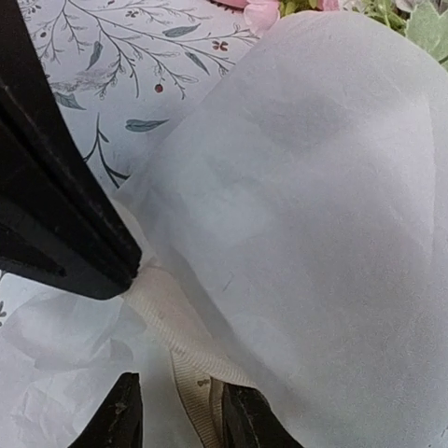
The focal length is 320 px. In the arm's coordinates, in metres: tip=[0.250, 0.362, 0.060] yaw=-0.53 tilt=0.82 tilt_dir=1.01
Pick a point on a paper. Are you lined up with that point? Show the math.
Paper: at (305, 205)
Spot straight below the gripper: (181, 381)
Offset right in the picture ≈ 0.037 m
Offset up in the picture ≈ 0.052 m
Picture right, in the arm's axes = (cos(yaw), sin(yaw)) = (cos(-0.53), sin(-0.53)) = (0.863, -0.506)
Picture up, in the arm's axes = (-sin(yaw), cos(yaw)) = (0.506, 0.863)
Move = offset right * picture right + offset up * picture up = 0.037 * (0.863, -0.506) + 0.052 * (0.506, 0.863) = (0.058, 0.026) m
New position = tip + move = (0.250, 0.362) + (0.058, 0.026) = (0.308, 0.388) m
Distance to move = sqrt(0.058^2 + 0.026^2) = 0.064 m
Lined up (within 0.02 m)? 0.064 >= 0.02, so no
